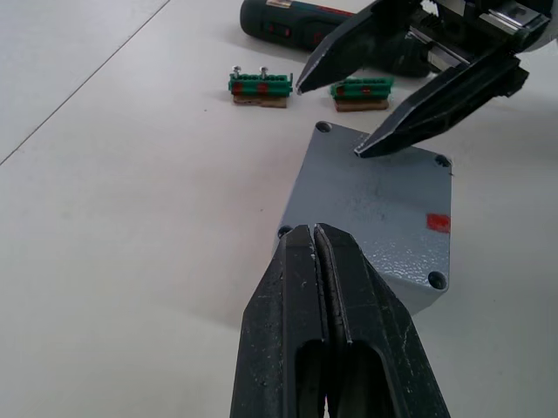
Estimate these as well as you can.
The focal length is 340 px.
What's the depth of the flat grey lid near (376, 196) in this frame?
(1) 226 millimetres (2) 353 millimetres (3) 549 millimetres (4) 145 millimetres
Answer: 4
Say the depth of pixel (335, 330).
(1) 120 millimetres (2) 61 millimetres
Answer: 2
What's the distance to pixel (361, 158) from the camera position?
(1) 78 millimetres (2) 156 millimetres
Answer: 2
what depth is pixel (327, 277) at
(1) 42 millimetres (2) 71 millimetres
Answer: 2
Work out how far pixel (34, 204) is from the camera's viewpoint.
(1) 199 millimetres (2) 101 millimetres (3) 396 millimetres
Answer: 1
